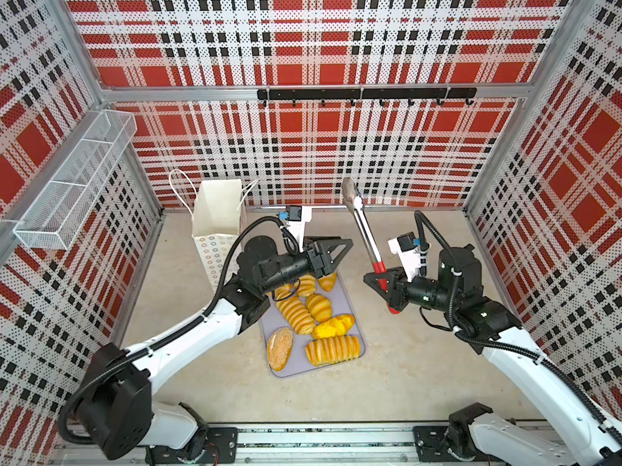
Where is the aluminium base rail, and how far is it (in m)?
(415, 459), 0.747 m
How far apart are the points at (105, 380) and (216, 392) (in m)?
0.417
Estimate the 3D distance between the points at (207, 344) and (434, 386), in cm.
61.8
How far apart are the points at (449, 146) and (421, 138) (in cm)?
10.4
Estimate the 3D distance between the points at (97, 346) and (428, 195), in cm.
119.1
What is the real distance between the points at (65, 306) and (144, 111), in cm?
57.5
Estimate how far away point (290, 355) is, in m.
0.871
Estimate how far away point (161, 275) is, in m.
1.053
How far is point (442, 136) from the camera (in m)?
1.049
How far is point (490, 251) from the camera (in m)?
1.154
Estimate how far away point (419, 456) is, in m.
0.730
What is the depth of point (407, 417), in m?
0.788
